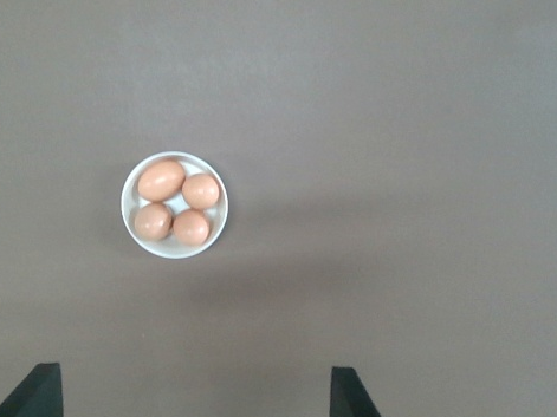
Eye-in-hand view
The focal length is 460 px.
Confirm or deny: the brown egg near [161, 181] is wider than 7.7 centimeters. (yes/no)
No
I need the width of the egg bowl near [169, 248]. (in cm) A rough figure will do.
12 centimeters
Give me the depth of the brown egg near [161, 181]. (in cm) A rough figure will do.
52 centimeters
Estimate depth: the egg bowl near [169, 248]. (in cm) A rough figure will do.
53 centimeters
